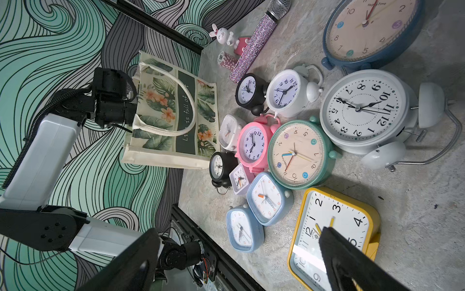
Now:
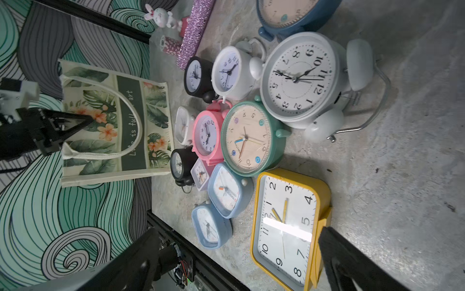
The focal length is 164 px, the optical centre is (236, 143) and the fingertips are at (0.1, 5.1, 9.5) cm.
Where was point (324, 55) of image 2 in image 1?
[392, 92]
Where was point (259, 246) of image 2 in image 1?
[296, 258]
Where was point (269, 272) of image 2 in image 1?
[307, 285]
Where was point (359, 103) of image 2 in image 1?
[423, 140]
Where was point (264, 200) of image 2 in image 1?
[308, 215]
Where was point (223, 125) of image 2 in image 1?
[272, 137]
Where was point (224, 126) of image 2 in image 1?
[272, 139]
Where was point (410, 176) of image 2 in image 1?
out of view
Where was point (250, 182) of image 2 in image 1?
[291, 195]
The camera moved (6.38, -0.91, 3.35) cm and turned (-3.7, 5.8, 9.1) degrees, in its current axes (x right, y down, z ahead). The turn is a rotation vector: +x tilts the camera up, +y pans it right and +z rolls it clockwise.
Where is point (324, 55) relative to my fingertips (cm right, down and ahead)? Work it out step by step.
In image 1: (392, 92)
Lens distortion: small
Corrected for the turn = (392, 92) rotated by (3.7, -5.8, -9.1) degrees = (357, 63)
Disparity in x = 357 - 324 = 33 px
Pixels from centre = 357 - 236 = 121 px
Depth = (focal length * move right - pixels from centre * move ahead) / disparity = (164 * 6.38 - 121 * 3.35) / 33 = (1046.32 - 405.35) / 33 = 640.97 / 33 = 19.4 cm
Right of the camera ≈ 10.4 cm
Down from the camera ≈ -9.7 cm
Offset = (right, down, depth) - fingertips = (10.4, -9.7, 19.4) - (0.1, 5.1, 9.5) = (10.3, -14.8, 9.9) cm
Between the fingers? no
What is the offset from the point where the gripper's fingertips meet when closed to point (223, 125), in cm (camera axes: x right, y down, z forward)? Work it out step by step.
In image 1: (272, 137)
Lens distortion: small
Corrected for the turn = (272, 137) rotated by (3.7, -5.8, -9.1) degrees = (253, 122)
Disparity in x = 253 - 223 = 30 px
Pixels from centre = 253 - 236 = 17 px
Depth = (focal length * move right - pixels from centre * move ahead) / disparity = (164 * 6.38 - 17 * 3.35) / 30 = (1046.32 - 56.95) / 30 = 989.37 / 30 = 33.0 cm
Right of the camera = (x - centre x) * depth / focal length = (223 - 236) * 33.0 / 164 = -2.6 cm
Down from the camera = (y - centre y) * depth / focal length = (125 - 143) * 33.0 / 164 = -3.6 cm
Offset = (right, down, depth) - fingertips = (-2.6, -3.6, 33.0) - (0.1, 5.1, 9.5) = (-2.7, -8.7, 23.5) cm
Between the fingers? no
